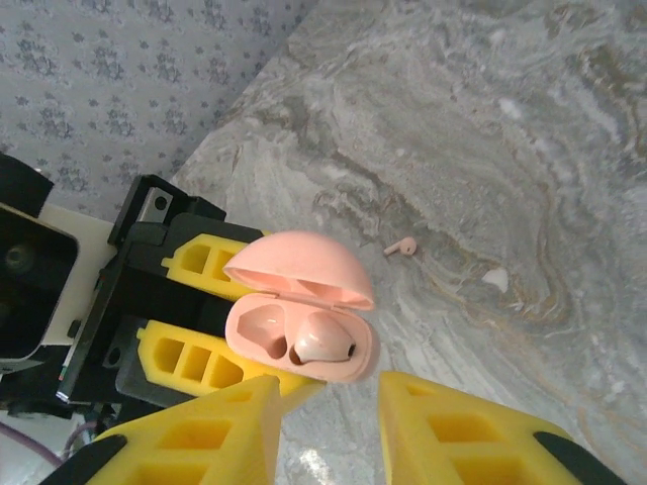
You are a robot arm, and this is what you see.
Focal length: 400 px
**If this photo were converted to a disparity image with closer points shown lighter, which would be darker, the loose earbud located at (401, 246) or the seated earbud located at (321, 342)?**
The loose earbud

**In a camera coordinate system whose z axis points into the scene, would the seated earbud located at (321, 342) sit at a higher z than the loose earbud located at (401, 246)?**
No

